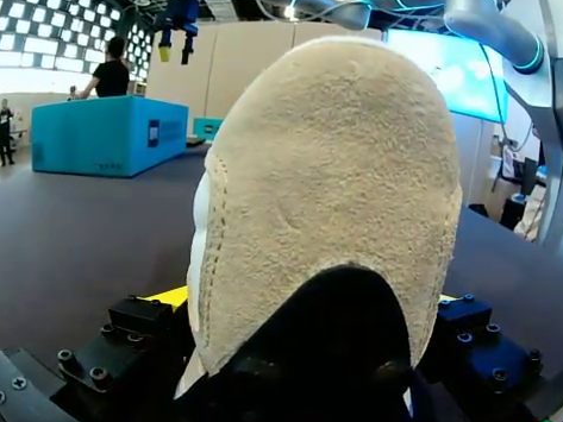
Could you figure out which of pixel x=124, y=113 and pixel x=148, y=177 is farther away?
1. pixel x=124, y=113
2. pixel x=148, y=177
2

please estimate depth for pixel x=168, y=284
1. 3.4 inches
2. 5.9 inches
2

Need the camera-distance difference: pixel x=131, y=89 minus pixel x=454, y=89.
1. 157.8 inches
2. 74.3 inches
2

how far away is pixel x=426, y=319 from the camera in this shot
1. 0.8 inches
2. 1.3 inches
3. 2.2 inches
3

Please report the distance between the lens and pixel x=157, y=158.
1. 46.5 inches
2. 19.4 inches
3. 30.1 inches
2

